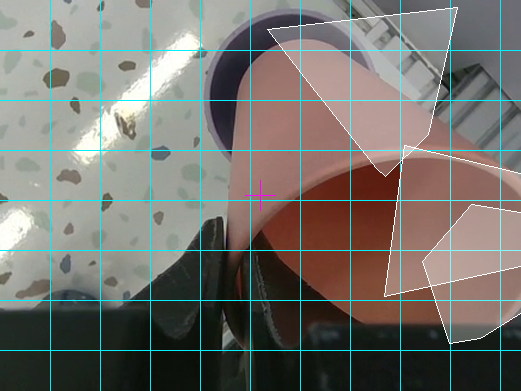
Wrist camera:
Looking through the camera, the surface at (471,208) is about 15.1 centimeters away.
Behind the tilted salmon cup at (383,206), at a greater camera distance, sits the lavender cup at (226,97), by 5.4 centimeters.
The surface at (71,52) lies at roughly 36.7 centimeters from the camera.
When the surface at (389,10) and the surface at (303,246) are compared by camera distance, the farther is the surface at (389,10).
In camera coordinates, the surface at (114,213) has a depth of 38.4 centimeters.
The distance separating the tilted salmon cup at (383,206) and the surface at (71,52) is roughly 29.5 centimeters.
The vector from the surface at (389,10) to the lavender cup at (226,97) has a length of 25.0 centimeters.
